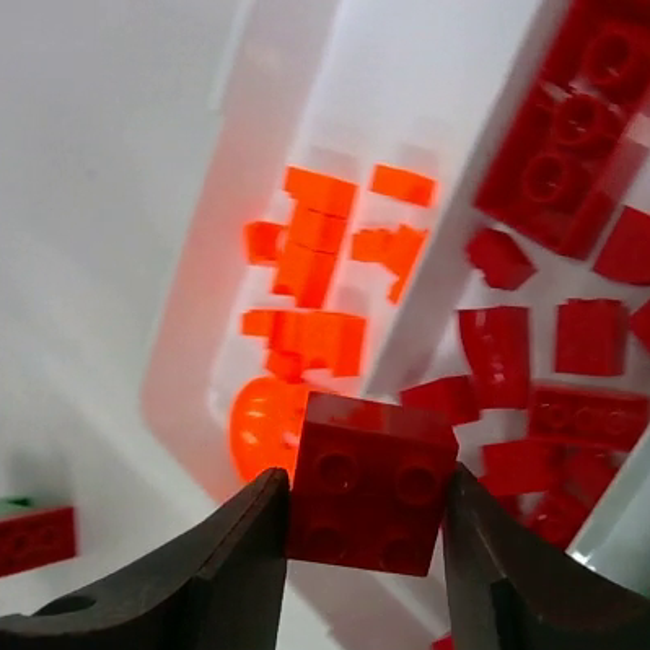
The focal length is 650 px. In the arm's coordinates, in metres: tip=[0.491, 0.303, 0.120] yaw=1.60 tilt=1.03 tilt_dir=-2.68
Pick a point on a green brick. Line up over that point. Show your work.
Green brick: pixel (7, 509)
Spot straight below the gripper: (483, 460)
Error right in the picture: about -0.323 m
Error up in the picture: about -0.042 m
Picture right, in the arm's axes = (cos(yaw), sin(yaw)) = (cos(1.60), sin(1.60)) = (-0.029, 1.000)
Picture up, in the arm's axes = (-sin(yaw), cos(yaw)) = (-1.000, -0.029)
Move = error right * picture right + error up * picture up = -0.323 * (-0.029, 1.000) + (-0.042) * (-1.000, -0.029) = (0.051, -0.322) m
Goal = tip + move = (0.491, 0.303) + (0.051, -0.322) = (0.542, -0.019) m
Distance to move = sqrt(0.051^2 + (-0.322)^2) = 0.326 m
Lined up to begin with (within 0.02 m)? 0.326 >= 0.02, so no
